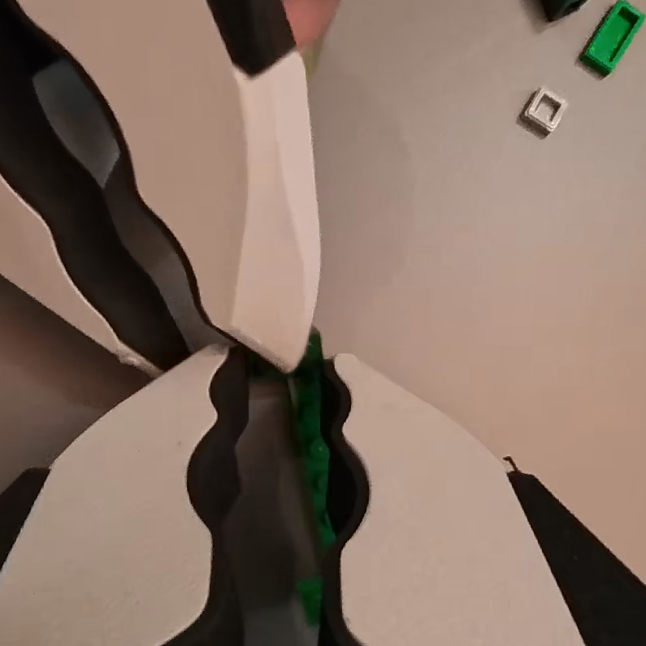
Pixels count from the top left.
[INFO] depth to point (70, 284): 11.5 centimetres
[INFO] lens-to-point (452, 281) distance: 15.9 centimetres
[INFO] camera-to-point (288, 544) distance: 14.6 centimetres
